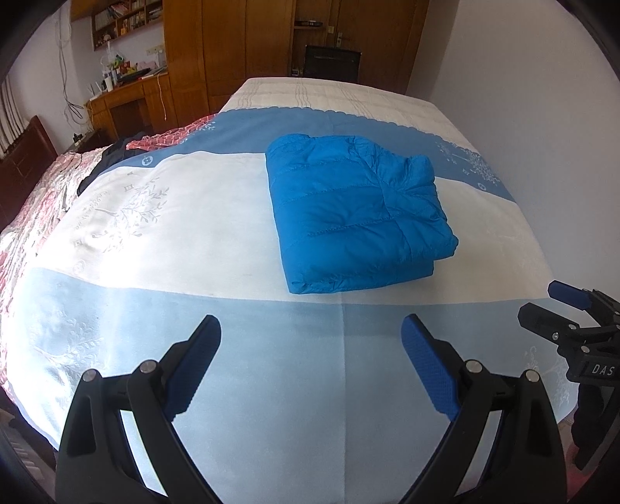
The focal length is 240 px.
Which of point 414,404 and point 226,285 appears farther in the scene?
point 226,285

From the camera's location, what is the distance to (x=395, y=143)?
59.3cm

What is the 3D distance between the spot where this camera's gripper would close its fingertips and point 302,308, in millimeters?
154

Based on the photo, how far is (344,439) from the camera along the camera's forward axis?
0.636 ft

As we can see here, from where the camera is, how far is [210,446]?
17.8 centimetres

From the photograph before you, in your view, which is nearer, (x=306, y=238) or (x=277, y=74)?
(x=306, y=238)

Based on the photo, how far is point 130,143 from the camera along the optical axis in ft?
2.327

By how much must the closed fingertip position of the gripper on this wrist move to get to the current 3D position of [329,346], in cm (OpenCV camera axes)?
(2.1, 6.8, 12.6)

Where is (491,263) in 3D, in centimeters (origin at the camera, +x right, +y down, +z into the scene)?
(35.1, 1.4, 36.7)

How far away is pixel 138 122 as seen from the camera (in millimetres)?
1697

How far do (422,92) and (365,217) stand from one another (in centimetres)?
250.4

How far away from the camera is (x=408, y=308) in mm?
293

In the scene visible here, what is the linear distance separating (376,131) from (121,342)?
2.545ft

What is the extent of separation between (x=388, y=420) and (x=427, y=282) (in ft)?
0.667

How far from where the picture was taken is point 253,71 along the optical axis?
4.956ft

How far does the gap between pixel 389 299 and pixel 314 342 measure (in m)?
0.113

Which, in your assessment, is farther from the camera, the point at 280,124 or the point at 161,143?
the point at 161,143

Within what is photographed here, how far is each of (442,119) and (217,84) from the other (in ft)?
5.931

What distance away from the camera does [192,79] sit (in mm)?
1458

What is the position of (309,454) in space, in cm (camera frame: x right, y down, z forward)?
(-0.3, 20.6, 18.3)

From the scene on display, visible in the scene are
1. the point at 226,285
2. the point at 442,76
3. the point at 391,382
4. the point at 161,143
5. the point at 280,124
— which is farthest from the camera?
the point at 442,76

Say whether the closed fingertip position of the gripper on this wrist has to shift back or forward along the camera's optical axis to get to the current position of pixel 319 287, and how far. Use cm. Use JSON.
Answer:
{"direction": "forward", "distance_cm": 13.8}

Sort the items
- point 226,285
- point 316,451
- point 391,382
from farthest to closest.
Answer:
point 226,285
point 391,382
point 316,451

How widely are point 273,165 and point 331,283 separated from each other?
0.201 meters

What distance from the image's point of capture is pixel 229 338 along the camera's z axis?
0.250 meters

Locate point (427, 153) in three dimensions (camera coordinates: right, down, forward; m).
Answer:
(0.336, -0.299, 0.589)

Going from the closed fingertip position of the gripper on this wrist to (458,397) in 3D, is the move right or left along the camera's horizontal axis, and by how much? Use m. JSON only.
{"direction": "right", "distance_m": 0.048}
